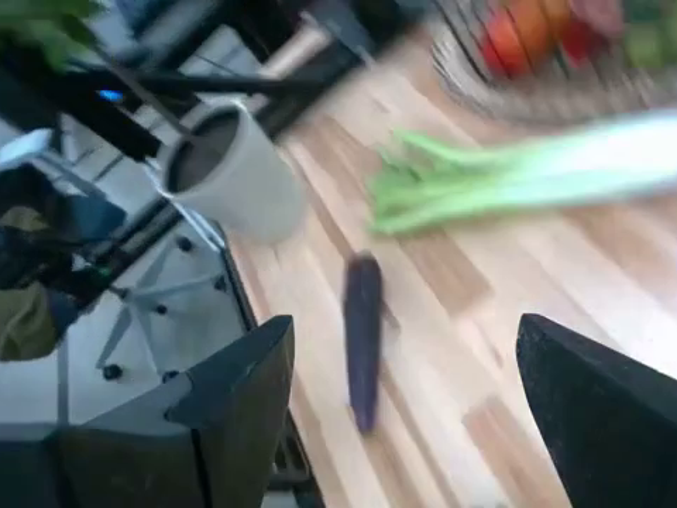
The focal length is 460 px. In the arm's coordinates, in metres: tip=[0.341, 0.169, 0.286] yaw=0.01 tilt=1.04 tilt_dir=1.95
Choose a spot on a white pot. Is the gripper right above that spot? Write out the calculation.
White pot: at (240, 168)
Spot straight below the gripper: (602, 475)
Gap right in the image ≈ -0.251 m
Gap up in the image ≈ 0.290 m
Image right, in the arm's axes = (cos(yaw), sin(yaw)) = (cos(0.01), sin(0.01)) = (1.000, 0.010)
Image up, in the arm's axes = (-sin(yaw), cos(yaw)) = (-0.010, 1.000)
Move = gap right · image right + gap up · image up = -0.251 · (1.000, 0.010) + 0.290 · (-0.010, 1.000) = (-0.254, 0.287) m
Goal = tip + move = (0.341, 0.169) + (-0.254, 0.287) = (0.087, 0.456) m
Length of the move = √((-0.254)² + 0.287²) = 0.383 m
Lined up (within 0.02 m)? 0.383 ≥ 0.02, so no
